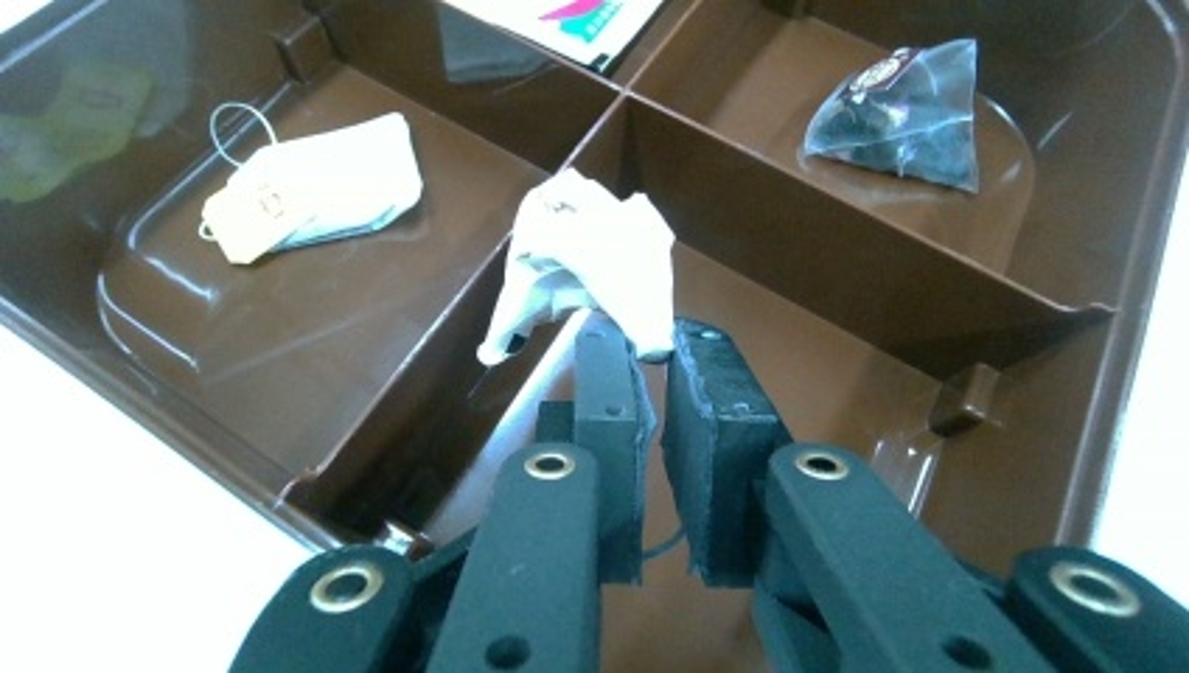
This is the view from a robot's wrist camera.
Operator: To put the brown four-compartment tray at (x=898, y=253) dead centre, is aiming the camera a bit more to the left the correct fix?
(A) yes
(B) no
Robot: (B) no
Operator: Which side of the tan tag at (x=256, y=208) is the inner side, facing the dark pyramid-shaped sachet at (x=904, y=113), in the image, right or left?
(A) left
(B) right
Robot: (B) right
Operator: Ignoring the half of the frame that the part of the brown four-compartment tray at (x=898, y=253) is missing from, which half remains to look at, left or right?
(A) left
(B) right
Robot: (B) right
